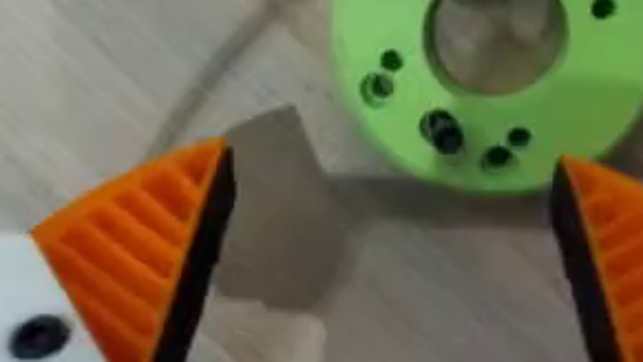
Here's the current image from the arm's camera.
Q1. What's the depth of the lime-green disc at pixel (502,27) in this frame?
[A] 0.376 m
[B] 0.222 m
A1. B

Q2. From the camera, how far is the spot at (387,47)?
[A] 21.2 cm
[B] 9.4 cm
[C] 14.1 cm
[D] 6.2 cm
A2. A

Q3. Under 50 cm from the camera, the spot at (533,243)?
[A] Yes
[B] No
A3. A

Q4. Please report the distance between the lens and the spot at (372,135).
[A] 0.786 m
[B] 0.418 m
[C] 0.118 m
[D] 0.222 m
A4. D

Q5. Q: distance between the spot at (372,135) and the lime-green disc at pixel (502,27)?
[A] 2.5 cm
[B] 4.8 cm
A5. B

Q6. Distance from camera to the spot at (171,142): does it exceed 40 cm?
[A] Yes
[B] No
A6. B

